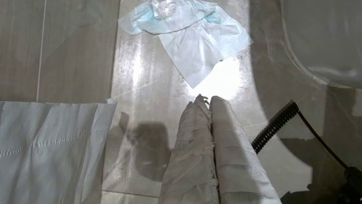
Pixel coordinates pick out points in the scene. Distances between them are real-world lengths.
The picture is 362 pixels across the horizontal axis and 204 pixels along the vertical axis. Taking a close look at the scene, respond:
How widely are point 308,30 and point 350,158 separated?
0.29m

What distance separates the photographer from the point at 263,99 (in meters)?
0.59

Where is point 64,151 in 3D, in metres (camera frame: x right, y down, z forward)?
(-0.079, 0.034, 0.183)

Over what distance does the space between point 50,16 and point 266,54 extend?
0.43 meters

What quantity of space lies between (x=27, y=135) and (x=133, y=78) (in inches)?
18.11

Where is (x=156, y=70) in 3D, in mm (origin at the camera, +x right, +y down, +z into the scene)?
(-53, -66, 592)

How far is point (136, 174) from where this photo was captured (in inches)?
22.98

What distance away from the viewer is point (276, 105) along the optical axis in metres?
0.58

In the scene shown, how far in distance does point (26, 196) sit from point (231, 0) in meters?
0.56

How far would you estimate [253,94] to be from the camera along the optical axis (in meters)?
0.59

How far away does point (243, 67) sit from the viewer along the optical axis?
0.59 metres

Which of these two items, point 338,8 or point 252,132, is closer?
point 338,8

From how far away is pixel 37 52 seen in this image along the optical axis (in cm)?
31.6

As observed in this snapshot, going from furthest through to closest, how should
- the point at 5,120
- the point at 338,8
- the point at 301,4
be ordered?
the point at 301,4 → the point at 338,8 → the point at 5,120

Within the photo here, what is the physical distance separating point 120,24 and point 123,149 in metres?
0.27

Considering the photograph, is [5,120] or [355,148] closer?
[5,120]

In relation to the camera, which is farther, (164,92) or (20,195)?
(164,92)

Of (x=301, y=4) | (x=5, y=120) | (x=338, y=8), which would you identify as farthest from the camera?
(x=301, y=4)

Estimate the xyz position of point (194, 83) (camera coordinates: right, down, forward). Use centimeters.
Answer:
(3.1, -3.9, 58.7)

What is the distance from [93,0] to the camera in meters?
0.46

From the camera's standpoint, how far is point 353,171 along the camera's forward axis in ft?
1.52

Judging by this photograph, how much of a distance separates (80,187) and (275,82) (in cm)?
47.7

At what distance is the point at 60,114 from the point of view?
0.558ft
